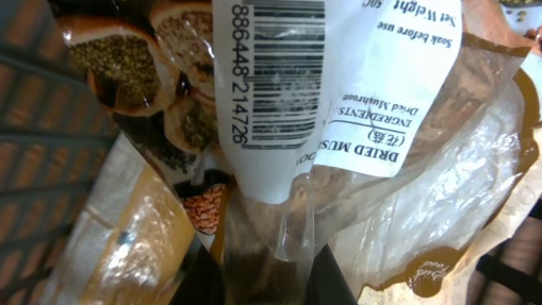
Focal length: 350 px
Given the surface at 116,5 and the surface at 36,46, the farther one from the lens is the surface at 36,46.
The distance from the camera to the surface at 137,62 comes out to 6.7 cm.
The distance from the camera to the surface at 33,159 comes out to 18.4 cm.
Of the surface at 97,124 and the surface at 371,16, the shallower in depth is the surface at 371,16.
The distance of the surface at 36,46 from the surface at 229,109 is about 13.3 cm.
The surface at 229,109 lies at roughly 7.2 cm from the camera.
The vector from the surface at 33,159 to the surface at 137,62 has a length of 15.8 cm.
